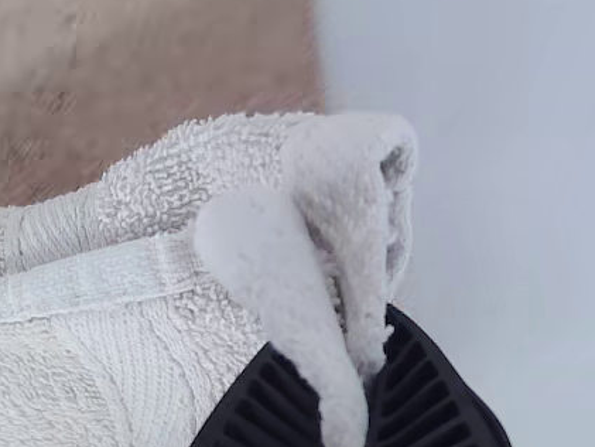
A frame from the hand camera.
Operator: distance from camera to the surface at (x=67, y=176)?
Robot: 18.0 centimetres
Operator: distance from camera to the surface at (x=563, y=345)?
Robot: 16.2 centimetres
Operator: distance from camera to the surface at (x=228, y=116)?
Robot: 16.6 centimetres
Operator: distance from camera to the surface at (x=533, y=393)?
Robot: 16.4 centimetres
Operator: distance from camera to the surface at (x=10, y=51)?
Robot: 18.0 centimetres
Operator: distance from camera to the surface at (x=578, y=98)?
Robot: 15.7 centimetres
